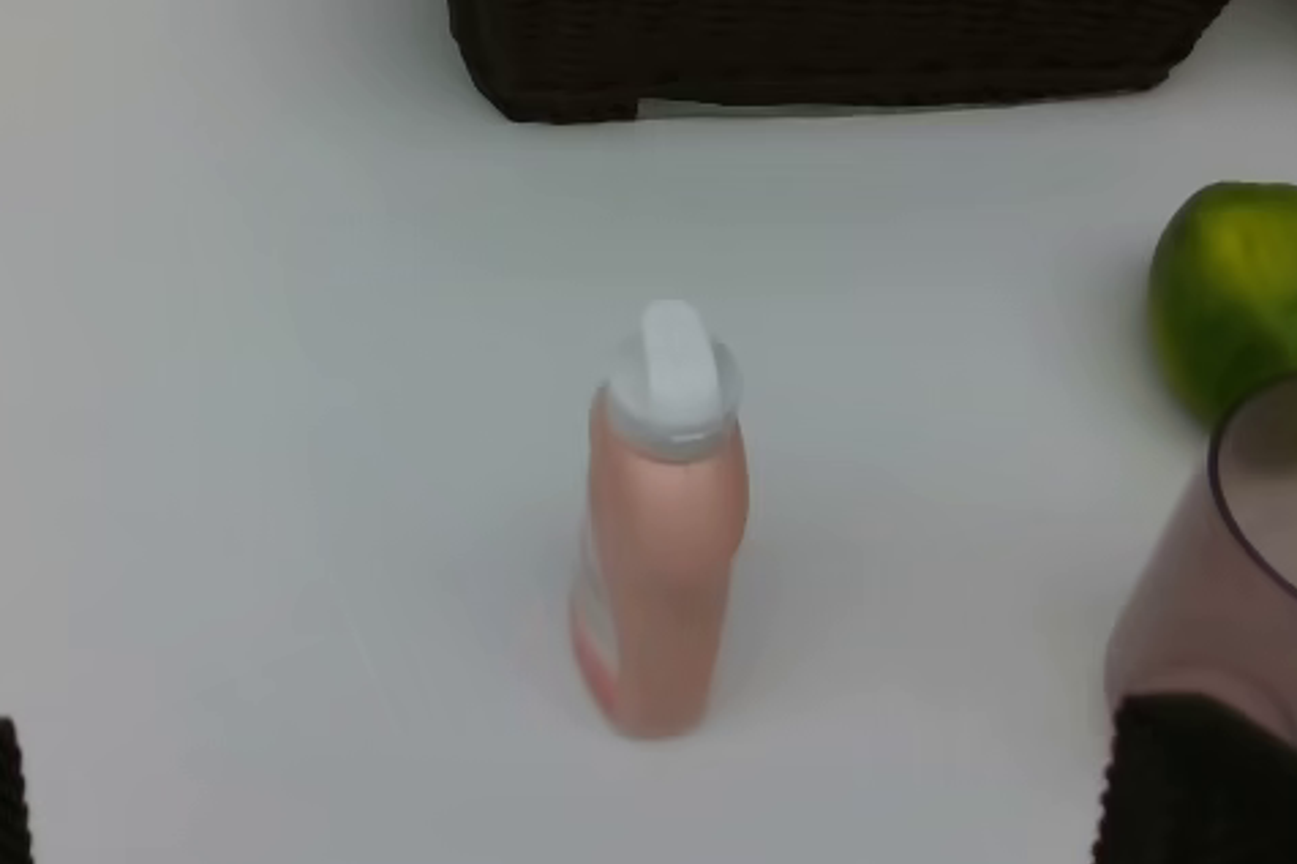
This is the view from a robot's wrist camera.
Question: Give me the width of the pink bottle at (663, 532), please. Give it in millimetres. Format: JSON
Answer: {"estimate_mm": 33}

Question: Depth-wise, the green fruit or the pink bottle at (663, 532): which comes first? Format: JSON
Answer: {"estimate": "pink bottle"}

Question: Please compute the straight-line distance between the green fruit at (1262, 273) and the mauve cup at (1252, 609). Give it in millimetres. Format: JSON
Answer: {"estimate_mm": 134}

